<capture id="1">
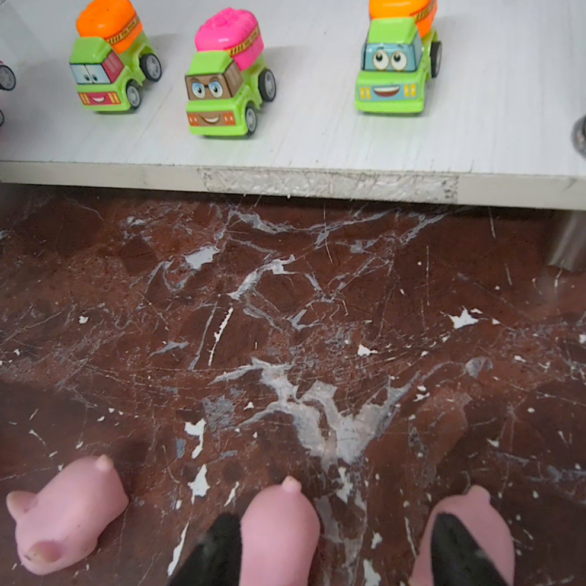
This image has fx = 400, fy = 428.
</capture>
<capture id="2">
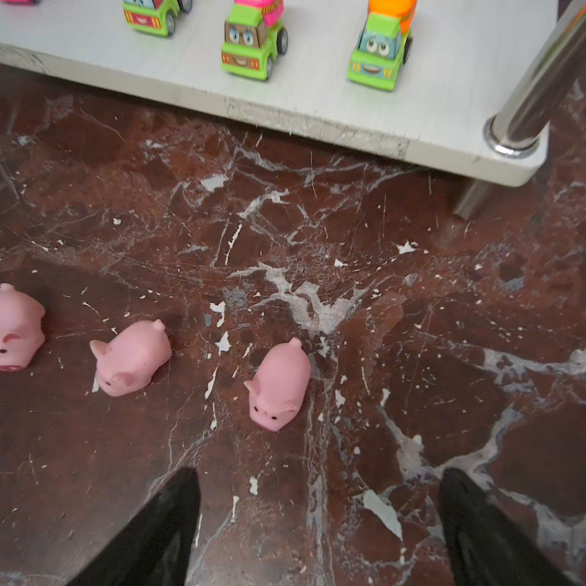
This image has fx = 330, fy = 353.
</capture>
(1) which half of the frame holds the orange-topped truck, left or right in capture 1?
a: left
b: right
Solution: a
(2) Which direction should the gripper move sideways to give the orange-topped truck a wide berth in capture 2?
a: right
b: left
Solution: b
